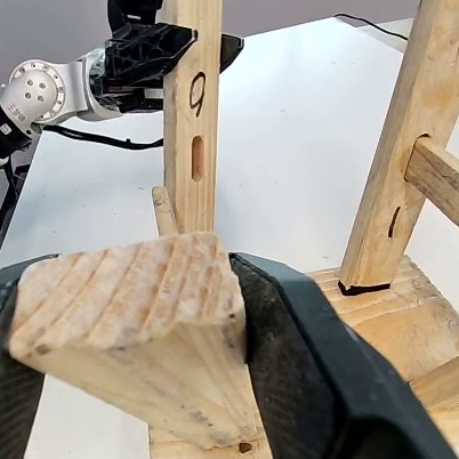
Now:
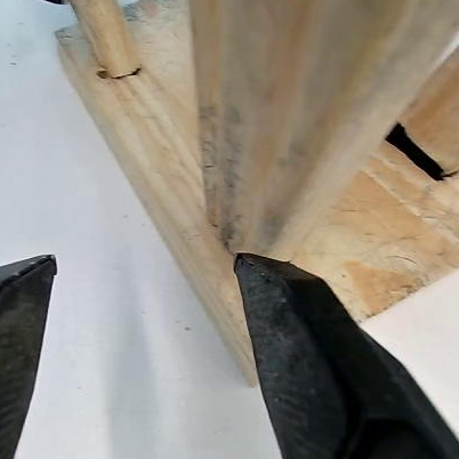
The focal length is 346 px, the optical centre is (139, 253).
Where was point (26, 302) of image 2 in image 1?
on the gripper
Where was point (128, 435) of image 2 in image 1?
out of view
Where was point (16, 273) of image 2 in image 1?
on the gripper
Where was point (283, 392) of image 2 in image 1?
on the gripper
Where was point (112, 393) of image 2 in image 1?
out of view
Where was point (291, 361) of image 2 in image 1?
on the gripper
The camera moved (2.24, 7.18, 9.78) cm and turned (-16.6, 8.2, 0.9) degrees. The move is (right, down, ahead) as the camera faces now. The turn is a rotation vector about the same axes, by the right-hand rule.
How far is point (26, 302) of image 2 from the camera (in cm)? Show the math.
Match in image 1: it moves with the camera, so can't triangulate
Depth by eye ≈ 8.1 cm
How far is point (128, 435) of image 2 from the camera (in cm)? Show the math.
Match in image 1: out of view, so can't triangulate
Depth by eye ≈ 13.1 cm
